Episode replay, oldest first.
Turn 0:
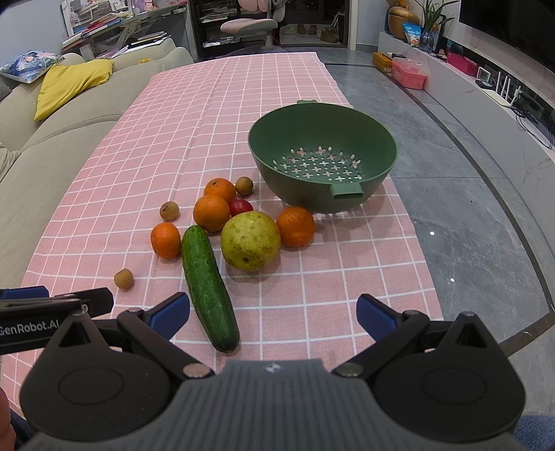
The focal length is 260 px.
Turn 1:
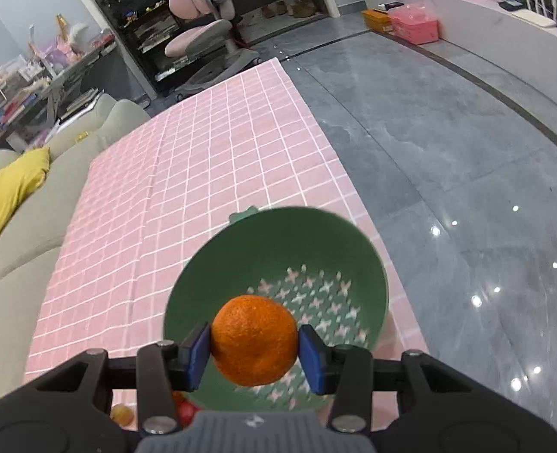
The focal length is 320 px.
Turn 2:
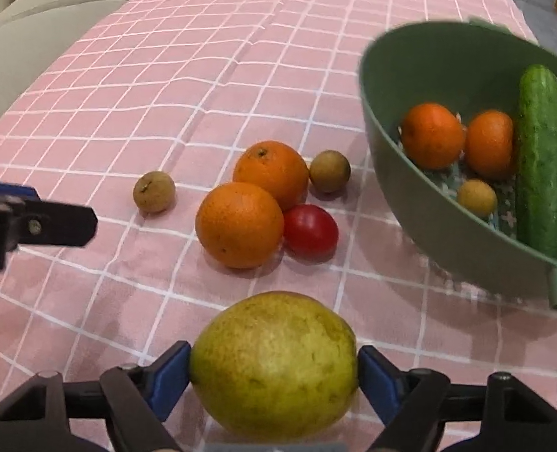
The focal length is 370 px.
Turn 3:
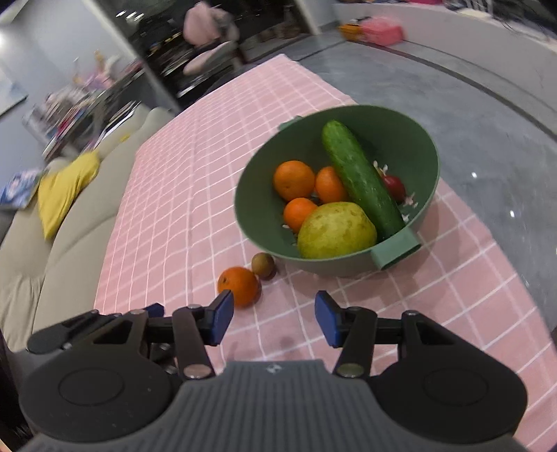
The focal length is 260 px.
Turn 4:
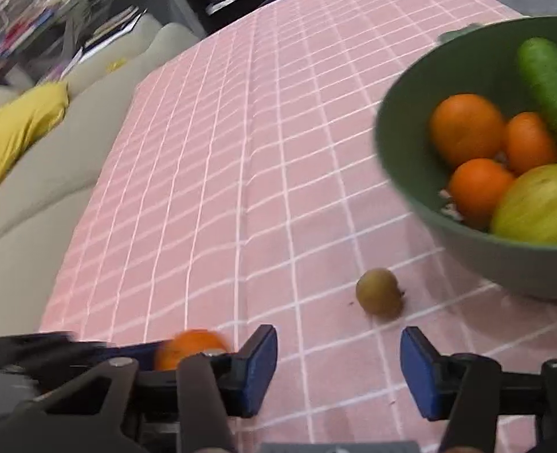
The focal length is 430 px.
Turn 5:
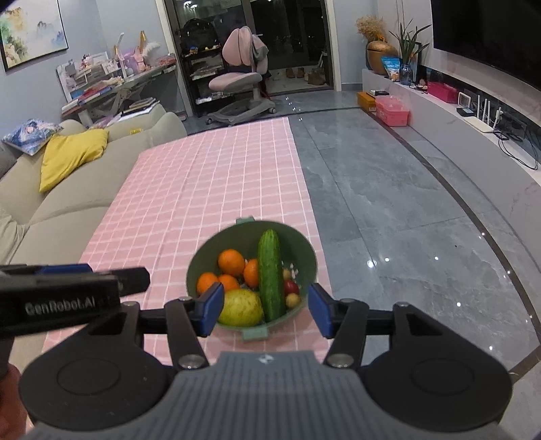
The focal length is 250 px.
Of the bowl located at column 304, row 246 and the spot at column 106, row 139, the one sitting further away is the spot at column 106, row 139.
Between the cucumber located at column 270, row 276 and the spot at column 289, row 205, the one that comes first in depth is the cucumber located at column 270, row 276.
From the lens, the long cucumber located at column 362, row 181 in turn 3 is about 23.2 centimeters away.
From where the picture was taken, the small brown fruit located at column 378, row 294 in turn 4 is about 22.9 centimeters away.
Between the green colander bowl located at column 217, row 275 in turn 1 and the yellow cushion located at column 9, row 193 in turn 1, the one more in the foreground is the green colander bowl.
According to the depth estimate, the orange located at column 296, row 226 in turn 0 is 28.7 centimeters from the camera.
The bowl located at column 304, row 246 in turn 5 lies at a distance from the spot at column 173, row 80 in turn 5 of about 275.1 centimeters.
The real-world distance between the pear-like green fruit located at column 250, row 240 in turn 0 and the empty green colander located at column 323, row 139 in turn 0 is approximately 24.8 centimeters.
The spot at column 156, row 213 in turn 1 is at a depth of 53.9 centimeters.
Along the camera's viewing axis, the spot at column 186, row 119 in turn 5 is 256.3 centimeters out.
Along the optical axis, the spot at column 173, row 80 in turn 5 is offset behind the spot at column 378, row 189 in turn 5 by 111.0 centimeters.
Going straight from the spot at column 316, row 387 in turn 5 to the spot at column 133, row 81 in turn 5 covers 189.1 centimeters.
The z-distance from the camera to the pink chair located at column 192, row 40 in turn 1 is 169.2 centimeters.
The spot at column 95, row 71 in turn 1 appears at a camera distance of 216.0 centimeters.
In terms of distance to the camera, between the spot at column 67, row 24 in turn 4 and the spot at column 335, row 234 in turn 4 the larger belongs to the spot at column 67, row 24 in turn 4.
